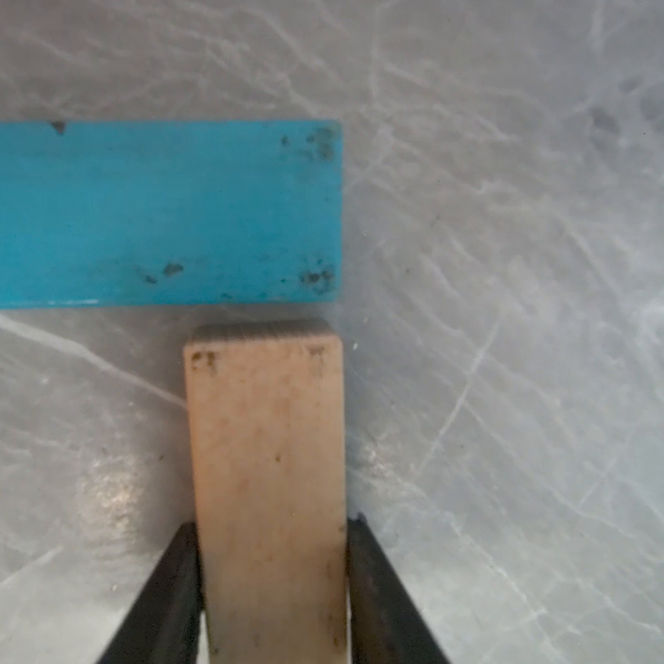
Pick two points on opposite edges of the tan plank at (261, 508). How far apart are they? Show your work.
Physical size ≈ 2.9 cm
Edges: (196, 510), (345, 507)
Size in the image = √((345 - 196)² + (510 - 507)²) = 149 px
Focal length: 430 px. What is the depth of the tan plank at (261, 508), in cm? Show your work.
Depth = focal length × physical size / size in the image = 430 × 2.9 / 149 = 8.4 cm
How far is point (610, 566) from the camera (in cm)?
10.7
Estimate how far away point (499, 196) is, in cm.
9.1
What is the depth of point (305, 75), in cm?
8.6
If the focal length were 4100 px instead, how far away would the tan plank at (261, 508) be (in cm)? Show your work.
Depth = focal length × physical size / size in the image = 4100 × 2.9 / 149 = 79.8 cm
